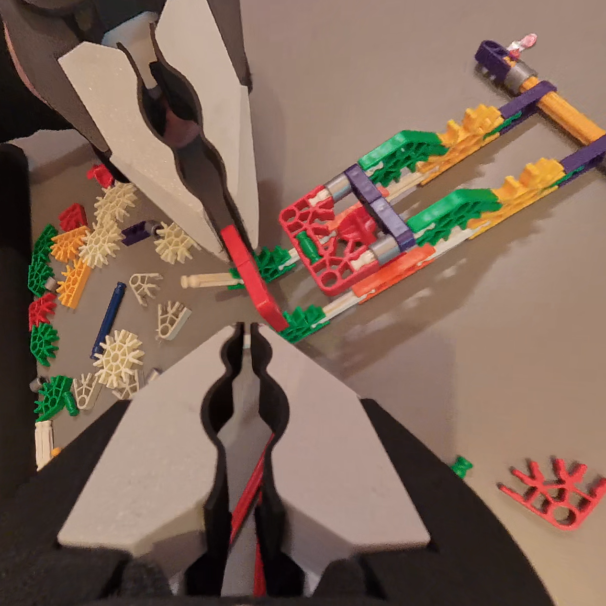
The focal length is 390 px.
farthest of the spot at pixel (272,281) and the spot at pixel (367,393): spot at pixel (272,281)
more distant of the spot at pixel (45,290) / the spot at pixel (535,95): spot at pixel (45,290)
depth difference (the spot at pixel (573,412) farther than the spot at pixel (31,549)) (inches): 4
